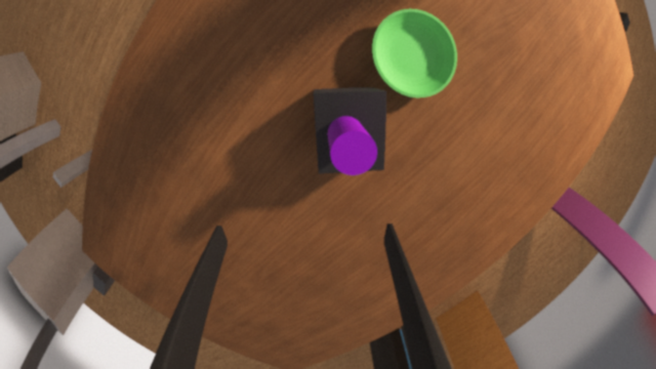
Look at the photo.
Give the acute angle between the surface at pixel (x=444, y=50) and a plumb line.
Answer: Around 46 degrees
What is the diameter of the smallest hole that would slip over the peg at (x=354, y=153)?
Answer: Around 2.9 centimetres
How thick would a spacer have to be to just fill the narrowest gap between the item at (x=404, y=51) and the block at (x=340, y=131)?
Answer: Around 1.0 centimetres
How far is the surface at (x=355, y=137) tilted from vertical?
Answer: Around 90 degrees
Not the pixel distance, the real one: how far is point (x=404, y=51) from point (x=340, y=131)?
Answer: Around 13.1 centimetres
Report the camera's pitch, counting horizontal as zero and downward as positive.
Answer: Around 63 degrees
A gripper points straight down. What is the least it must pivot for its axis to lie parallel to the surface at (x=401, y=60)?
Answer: Around 90 degrees
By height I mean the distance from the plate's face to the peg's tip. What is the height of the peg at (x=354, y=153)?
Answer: Around 5.1 centimetres
